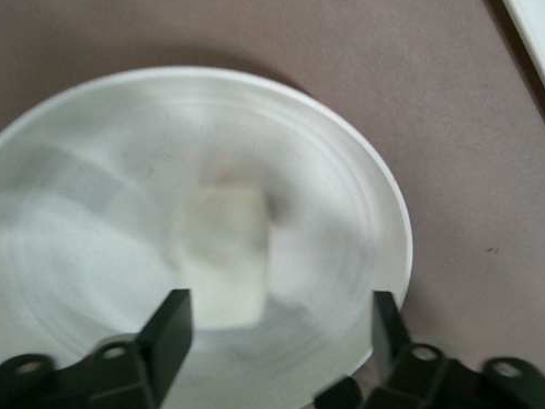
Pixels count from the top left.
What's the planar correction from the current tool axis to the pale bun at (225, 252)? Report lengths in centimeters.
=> Move the gripper 2.5 centimeters left and 2.2 centimeters up.
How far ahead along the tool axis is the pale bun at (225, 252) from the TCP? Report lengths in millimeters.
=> I'd say 23 millimeters.
